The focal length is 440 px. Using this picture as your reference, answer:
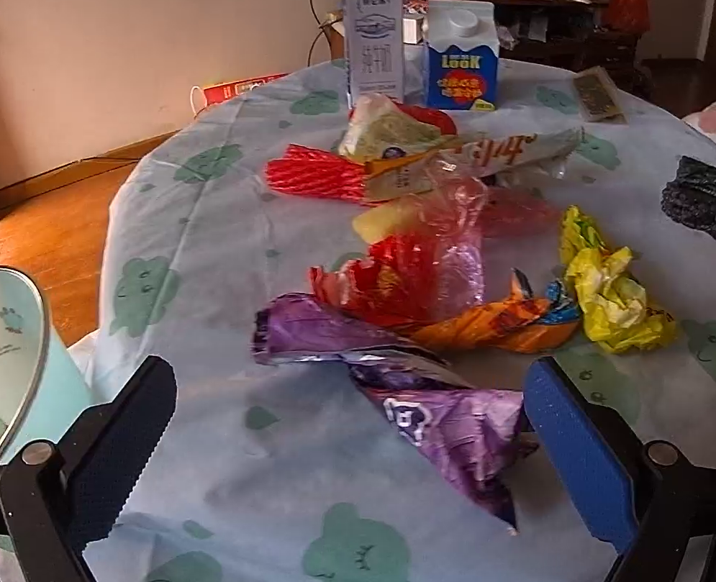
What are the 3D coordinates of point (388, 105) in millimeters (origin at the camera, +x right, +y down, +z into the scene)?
(20, -120, 271)

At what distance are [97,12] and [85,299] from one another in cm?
103.2

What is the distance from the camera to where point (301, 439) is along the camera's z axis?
0.581ft

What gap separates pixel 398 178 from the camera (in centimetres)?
24.9

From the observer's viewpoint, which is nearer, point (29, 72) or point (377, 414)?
point (377, 414)

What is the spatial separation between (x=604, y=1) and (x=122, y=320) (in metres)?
2.202

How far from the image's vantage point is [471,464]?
5.37 inches

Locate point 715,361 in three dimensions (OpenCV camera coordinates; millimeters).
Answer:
(194, 46, 183)

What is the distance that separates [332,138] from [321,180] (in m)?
0.099

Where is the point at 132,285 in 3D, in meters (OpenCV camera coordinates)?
(-0.138, -0.001, 0.249)

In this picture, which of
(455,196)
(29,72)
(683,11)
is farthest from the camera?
(683,11)

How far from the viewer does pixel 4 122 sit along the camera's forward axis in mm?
1237

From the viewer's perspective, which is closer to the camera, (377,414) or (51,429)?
(377,414)

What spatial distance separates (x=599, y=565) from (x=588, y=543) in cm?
1.1

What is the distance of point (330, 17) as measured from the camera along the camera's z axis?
59.33 inches

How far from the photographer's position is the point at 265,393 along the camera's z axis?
192 millimetres

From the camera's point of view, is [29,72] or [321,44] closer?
[29,72]

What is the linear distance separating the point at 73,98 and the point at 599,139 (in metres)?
1.739

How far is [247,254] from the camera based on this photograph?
269 mm

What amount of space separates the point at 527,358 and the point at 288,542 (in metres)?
0.140

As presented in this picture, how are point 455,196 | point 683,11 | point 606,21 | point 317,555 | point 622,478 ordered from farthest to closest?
1. point 683,11
2. point 606,21
3. point 455,196
4. point 317,555
5. point 622,478

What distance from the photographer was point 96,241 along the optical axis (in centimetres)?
127.7

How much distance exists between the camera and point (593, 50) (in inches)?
61.78
